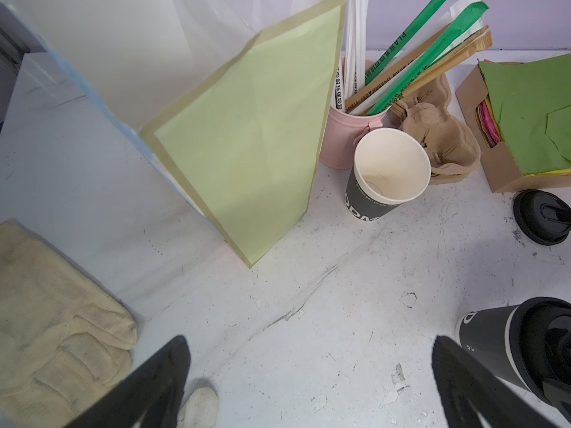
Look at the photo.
Q: Tell me the sideways distance I'd have to cover to line up with the cup at (391,173).
A: Right by 11.2 centimeters.
